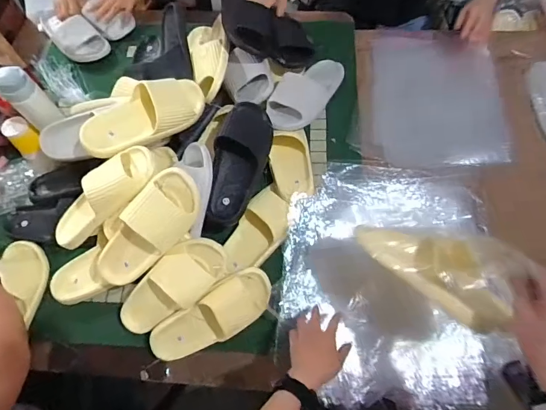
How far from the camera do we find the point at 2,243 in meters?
0.794

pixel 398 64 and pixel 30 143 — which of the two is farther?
pixel 398 64

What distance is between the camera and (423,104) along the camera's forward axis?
104.5cm

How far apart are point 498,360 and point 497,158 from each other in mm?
422

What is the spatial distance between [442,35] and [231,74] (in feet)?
1.744

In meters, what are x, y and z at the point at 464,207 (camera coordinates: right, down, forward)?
(0.395, 0.004, 0.773)

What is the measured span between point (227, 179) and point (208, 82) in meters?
0.234

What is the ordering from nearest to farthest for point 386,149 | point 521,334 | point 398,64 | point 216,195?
point 521,334, point 216,195, point 398,64, point 386,149

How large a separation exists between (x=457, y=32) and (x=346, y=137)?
0.349 meters

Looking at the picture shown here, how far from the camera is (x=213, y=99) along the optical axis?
813mm

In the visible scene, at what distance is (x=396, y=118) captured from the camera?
1171 millimetres

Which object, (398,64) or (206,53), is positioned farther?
(398,64)

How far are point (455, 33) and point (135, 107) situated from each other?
0.732 metres

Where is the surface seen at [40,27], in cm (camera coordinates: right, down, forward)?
(-63.8, -48.7, 102.8)

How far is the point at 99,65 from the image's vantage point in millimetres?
1002

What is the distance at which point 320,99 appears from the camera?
2.700 feet

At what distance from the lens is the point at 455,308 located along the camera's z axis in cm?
49.5

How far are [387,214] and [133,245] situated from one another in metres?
0.501

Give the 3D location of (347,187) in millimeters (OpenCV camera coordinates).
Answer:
(158, -38, 793)

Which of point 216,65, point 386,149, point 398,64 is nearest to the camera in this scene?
point 216,65

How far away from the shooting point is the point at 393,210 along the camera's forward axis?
0.779 metres

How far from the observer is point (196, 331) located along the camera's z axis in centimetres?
69.8

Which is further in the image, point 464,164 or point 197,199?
point 464,164
